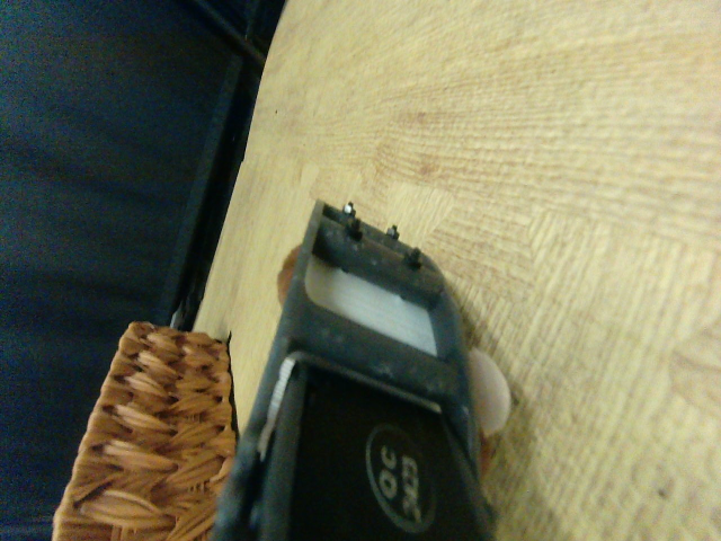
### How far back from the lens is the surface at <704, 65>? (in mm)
Roughly 54 millimetres

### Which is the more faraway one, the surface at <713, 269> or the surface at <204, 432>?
The surface at <204, 432>

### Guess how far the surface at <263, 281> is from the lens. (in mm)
Roughly 258 millimetres

